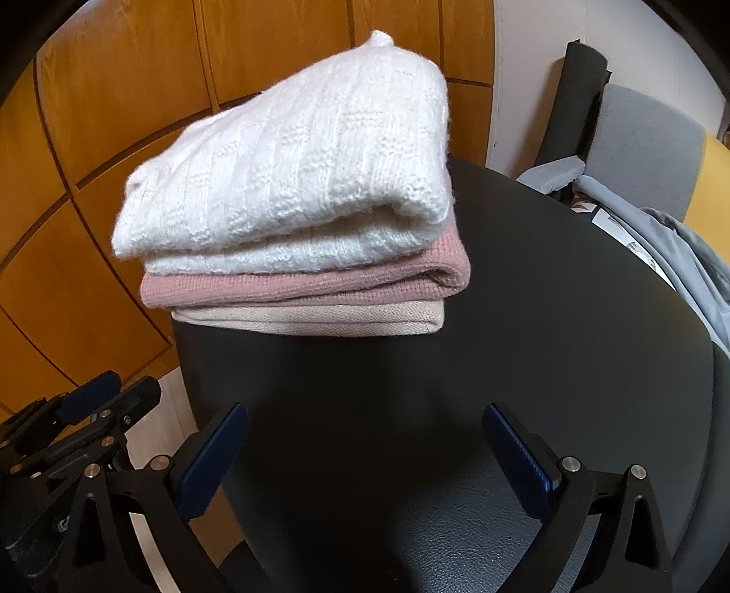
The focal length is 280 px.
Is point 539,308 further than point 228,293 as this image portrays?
Yes

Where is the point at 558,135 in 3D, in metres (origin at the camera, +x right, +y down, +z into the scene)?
(0.690, -0.654, 0.659)

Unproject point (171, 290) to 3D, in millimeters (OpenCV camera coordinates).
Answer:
(-140, -21, 169)

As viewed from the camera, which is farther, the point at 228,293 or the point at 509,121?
the point at 509,121

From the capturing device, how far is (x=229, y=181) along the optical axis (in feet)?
0.386

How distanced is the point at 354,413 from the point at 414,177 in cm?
14.9

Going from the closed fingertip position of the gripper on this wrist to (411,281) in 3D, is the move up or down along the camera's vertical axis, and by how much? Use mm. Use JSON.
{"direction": "up", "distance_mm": 59}

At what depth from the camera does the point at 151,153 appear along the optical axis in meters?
0.384

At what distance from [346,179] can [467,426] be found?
16.4cm

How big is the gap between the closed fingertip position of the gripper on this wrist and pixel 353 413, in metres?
0.061

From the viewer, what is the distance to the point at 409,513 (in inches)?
5.39

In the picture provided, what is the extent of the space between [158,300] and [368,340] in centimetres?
17.0

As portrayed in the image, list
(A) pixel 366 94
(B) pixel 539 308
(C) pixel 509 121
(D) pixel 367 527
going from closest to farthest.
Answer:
(A) pixel 366 94 < (D) pixel 367 527 < (B) pixel 539 308 < (C) pixel 509 121

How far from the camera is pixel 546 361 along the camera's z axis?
197 millimetres

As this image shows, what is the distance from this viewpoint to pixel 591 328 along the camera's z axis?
0.212m

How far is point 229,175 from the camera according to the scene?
0.118 metres

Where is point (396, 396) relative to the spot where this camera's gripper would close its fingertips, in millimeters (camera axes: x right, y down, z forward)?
(21, 17, 61)

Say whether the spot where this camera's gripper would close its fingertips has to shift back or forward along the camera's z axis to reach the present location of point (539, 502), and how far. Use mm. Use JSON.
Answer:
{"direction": "back", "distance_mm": 72}

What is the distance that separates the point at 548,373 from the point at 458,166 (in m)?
0.449

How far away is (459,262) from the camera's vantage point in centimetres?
14.3

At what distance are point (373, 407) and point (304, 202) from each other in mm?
137

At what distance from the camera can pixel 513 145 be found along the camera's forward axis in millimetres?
1009

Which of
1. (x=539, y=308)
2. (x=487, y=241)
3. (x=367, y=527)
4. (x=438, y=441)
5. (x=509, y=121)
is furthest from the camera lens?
(x=509, y=121)

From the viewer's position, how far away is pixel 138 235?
129 mm

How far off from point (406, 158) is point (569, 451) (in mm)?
211

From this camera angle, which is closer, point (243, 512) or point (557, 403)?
point (243, 512)

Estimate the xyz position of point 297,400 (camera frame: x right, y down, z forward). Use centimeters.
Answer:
(-4.8, 5.8, 19.1)
